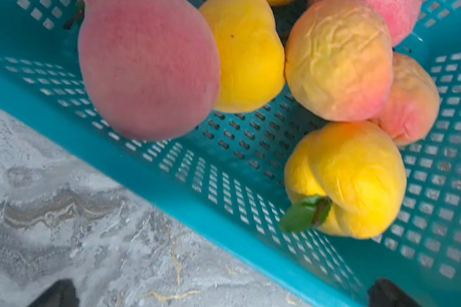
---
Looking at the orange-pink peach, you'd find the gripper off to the right in this shot.
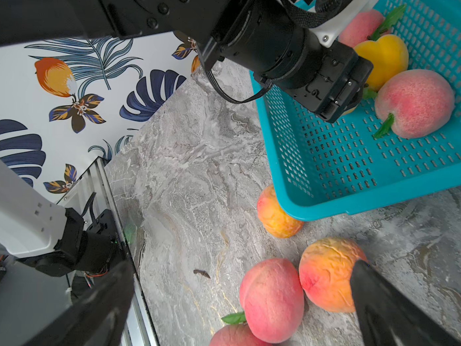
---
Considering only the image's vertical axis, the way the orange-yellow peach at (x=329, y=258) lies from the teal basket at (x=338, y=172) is down.
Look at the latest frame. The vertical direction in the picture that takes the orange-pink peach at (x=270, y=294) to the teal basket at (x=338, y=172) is up.
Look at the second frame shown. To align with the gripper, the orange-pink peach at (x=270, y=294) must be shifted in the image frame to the left.
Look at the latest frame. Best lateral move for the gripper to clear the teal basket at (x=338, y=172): left.
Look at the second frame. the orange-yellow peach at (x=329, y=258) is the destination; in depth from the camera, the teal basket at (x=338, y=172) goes closer
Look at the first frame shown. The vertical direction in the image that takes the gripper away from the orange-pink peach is down.
